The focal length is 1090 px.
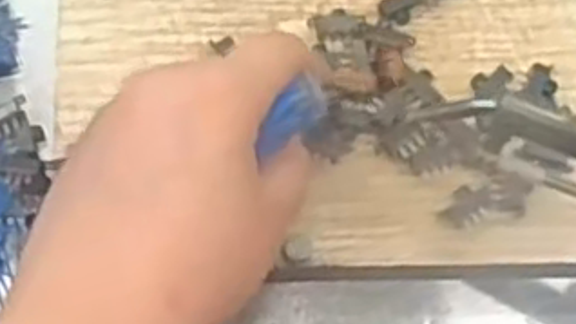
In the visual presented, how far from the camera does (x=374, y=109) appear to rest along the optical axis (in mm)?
419

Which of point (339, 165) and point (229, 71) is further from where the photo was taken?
point (339, 165)

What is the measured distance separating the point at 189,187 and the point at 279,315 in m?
0.23

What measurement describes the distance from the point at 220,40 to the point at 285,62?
6.7 centimetres

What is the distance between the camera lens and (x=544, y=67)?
0.43m

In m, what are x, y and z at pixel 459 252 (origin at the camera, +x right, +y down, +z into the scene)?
(0.063, 0.033, 0.408)

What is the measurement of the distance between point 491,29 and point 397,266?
106mm

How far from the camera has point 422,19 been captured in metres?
0.44

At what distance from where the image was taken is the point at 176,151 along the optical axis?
323mm

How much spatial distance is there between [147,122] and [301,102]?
52 millimetres

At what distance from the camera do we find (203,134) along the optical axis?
0.33 m

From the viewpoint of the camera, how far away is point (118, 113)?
0.34 meters

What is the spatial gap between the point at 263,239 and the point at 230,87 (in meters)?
0.05

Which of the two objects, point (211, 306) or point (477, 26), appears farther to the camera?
point (477, 26)

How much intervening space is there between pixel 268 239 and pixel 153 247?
0.06 metres

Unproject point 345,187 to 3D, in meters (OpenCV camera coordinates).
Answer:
(0.021, 0.009, 0.414)

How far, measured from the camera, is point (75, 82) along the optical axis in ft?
1.38

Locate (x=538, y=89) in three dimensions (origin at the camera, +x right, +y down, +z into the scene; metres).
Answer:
(0.097, -0.028, 0.428)

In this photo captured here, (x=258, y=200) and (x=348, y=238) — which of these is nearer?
(x=258, y=200)

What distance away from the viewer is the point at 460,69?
0.43 meters

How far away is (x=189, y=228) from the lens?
0.32 metres
